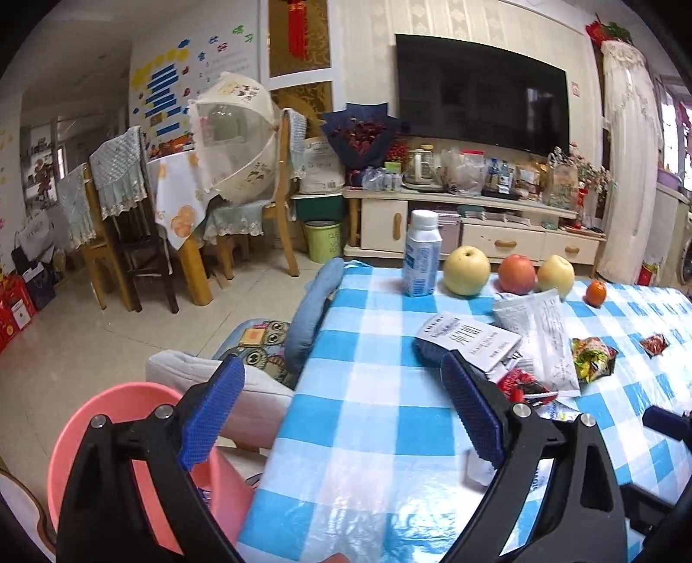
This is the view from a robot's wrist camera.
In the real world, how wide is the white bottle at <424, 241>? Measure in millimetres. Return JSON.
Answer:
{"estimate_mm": 53}
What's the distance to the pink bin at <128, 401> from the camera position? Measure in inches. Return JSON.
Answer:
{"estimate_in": 7.3}
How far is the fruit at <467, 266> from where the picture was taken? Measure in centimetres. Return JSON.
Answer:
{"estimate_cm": 38.9}
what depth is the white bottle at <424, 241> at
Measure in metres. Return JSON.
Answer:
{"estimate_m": 0.375}
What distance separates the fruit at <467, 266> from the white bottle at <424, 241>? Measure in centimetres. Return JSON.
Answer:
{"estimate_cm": 8.7}
